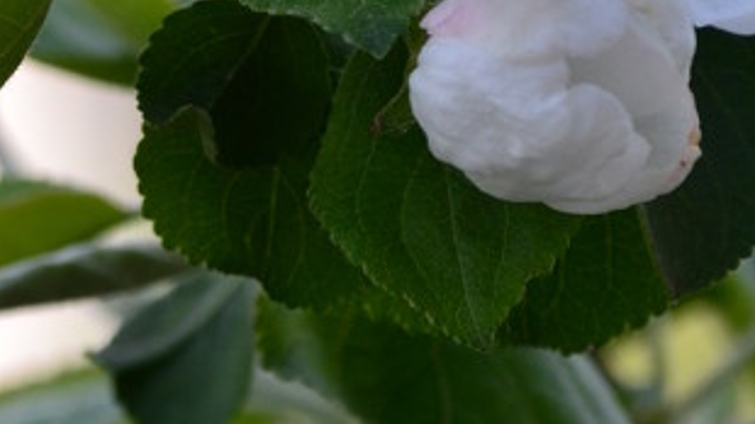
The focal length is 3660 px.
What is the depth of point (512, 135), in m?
0.278
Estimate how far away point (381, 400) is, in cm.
35.5
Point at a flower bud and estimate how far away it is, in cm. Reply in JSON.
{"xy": [561, 88], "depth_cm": 27.5}
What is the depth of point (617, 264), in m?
0.318
